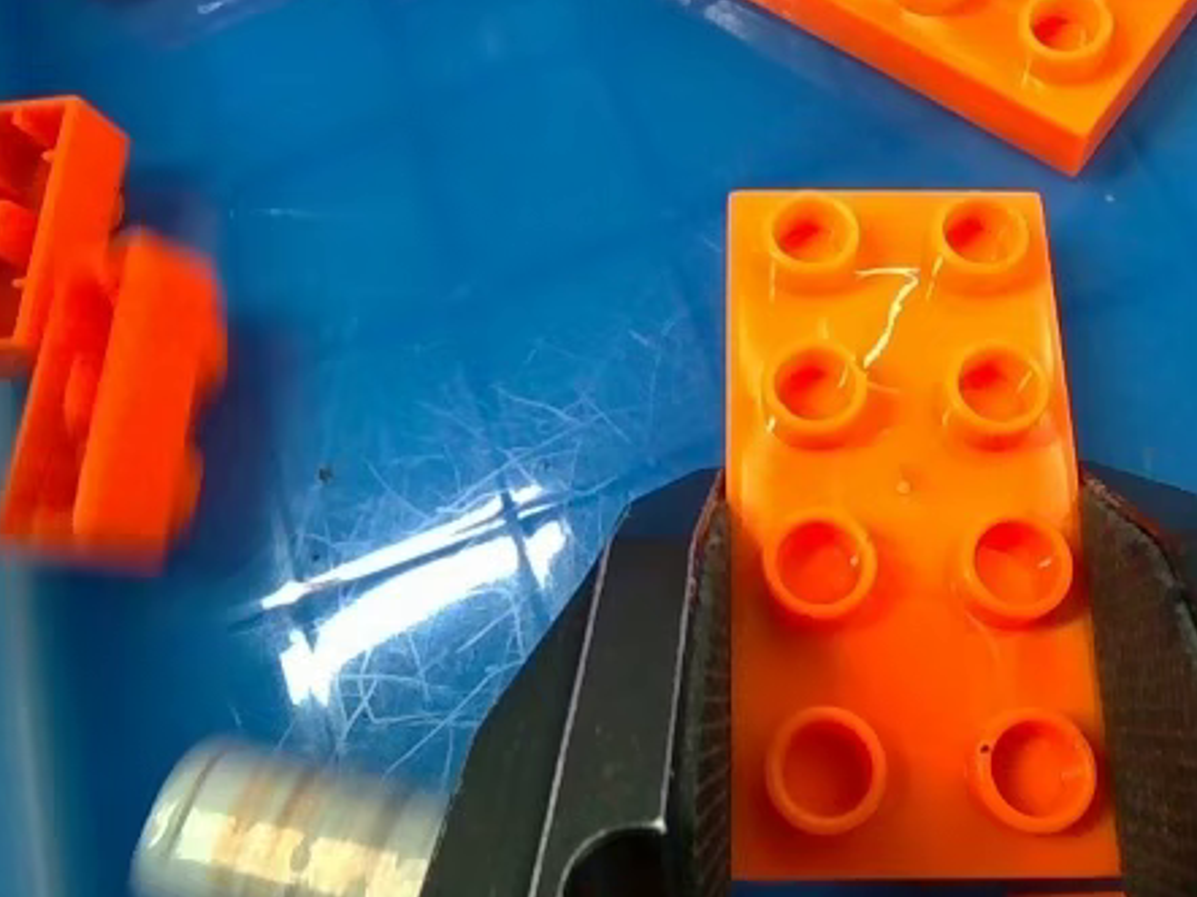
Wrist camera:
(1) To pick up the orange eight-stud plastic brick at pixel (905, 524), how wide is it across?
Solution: 2.9 cm
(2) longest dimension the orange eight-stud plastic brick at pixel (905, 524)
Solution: 6.3 cm
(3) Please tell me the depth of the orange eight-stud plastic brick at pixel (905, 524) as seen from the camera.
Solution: 9.2 cm
